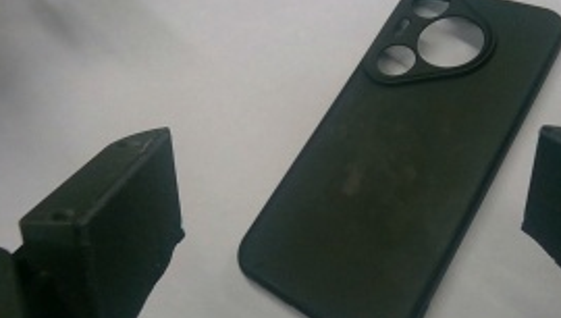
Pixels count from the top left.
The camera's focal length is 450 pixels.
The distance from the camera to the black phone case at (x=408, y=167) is 174 mm.
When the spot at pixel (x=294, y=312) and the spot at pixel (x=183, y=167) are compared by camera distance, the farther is the spot at pixel (x=183, y=167).
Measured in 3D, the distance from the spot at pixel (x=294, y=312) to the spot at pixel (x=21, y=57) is 275 mm.
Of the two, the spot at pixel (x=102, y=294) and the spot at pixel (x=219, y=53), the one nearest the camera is the spot at pixel (x=102, y=294).
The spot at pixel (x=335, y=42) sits 229 mm from the camera.
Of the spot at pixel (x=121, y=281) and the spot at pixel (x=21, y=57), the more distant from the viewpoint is the spot at pixel (x=21, y=57).
